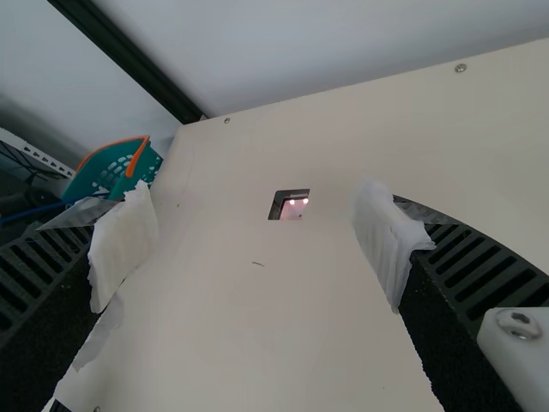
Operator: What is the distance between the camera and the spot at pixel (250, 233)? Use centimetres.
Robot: 52.3 cm
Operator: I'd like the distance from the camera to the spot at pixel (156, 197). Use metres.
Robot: 0.724 m
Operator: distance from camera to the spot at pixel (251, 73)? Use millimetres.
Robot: 674 mm
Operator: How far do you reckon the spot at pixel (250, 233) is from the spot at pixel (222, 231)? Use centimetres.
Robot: 6.2 cm
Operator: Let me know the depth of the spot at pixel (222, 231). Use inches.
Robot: 22.0 in
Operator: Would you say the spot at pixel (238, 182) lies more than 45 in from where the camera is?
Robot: no
